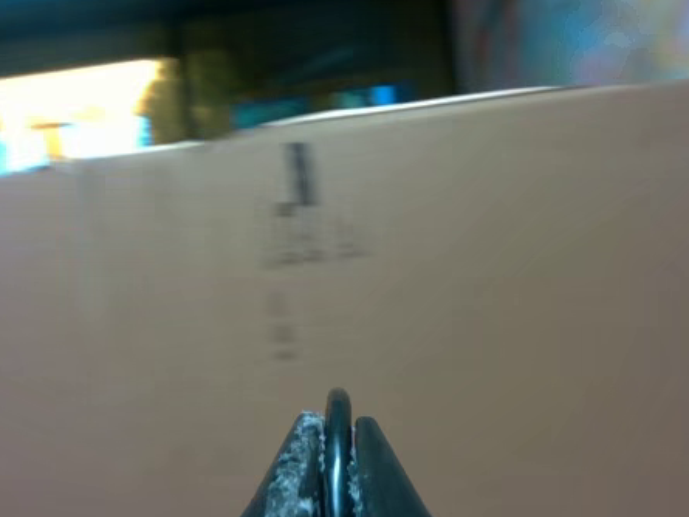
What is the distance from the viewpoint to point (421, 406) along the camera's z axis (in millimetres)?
526

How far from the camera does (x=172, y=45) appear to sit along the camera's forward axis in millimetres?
3073

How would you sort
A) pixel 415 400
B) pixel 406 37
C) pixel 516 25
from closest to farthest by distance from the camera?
pixel 415 400 → pixel 516 25 → pixel 406 37

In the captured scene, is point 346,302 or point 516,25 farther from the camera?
point 516,25

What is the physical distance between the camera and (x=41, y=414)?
527 millimetres

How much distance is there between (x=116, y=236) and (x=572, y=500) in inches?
21.78

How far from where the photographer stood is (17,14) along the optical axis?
300.1 centimetres

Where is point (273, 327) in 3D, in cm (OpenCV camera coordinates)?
(-7.2, 7.0, 51.2)

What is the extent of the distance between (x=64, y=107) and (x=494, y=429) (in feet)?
11.064

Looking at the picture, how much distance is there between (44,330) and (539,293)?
50.6 centimetres

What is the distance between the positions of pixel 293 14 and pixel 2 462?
10.040 feet

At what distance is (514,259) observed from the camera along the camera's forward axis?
1.647 ft

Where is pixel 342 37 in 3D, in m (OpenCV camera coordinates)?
(-0.008, -1.367, 3.098)

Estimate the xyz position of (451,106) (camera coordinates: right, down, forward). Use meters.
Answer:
(0.102, -0.146, 0.478)

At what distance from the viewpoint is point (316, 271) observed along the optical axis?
501 millimetres

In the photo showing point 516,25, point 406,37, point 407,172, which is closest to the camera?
point 407,172

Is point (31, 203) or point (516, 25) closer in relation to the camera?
point (31, 203)

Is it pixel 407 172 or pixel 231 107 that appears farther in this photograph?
pixel 231 107

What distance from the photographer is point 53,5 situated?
300.1 centimetres

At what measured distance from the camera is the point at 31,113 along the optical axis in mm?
3085

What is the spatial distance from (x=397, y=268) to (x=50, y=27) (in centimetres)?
342.4

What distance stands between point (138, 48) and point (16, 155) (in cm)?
101.5

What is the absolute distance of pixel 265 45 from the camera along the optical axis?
3098mm
